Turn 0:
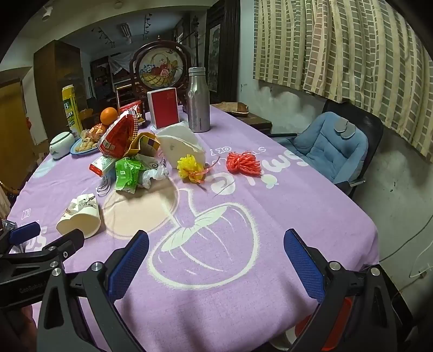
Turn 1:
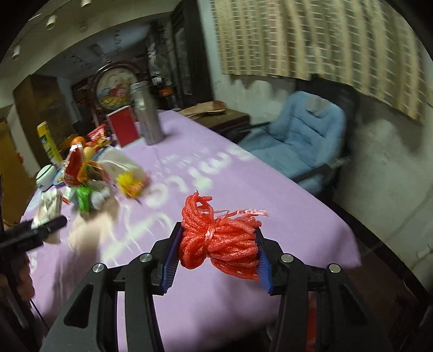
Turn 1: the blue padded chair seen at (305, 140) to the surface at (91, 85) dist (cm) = 101.6
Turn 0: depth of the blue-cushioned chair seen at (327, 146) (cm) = 72.4
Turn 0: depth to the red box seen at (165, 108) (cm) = 54.0
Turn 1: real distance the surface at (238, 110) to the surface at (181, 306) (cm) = 162.8
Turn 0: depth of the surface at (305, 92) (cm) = 93.6
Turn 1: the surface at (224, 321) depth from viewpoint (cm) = 12.6
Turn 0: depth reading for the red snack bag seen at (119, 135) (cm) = 29.4
